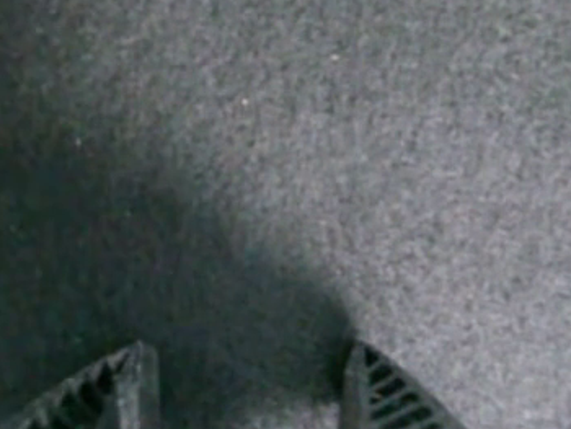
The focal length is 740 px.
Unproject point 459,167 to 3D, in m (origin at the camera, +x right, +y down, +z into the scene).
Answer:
(0.031, -0.008, 0.140)

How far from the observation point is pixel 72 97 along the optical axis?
12.7 cm

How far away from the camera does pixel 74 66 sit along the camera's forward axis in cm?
12.7

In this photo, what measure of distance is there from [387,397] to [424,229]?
36mm

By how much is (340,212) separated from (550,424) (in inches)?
2.11

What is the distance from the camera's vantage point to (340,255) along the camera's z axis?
13.5 cm

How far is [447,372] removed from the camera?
0.137 metres

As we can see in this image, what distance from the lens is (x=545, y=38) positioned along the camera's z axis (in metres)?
0.144

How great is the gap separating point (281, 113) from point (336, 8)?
0.070 ft

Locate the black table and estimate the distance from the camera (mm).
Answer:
[454,101], 140 mm

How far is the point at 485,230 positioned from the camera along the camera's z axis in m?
0.140

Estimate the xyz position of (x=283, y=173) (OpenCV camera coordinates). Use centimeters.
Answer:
(0.0, -0.7, 13.3)

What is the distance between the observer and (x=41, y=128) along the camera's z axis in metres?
0.126

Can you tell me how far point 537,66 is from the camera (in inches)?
5.66

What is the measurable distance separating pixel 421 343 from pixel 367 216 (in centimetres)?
2.5
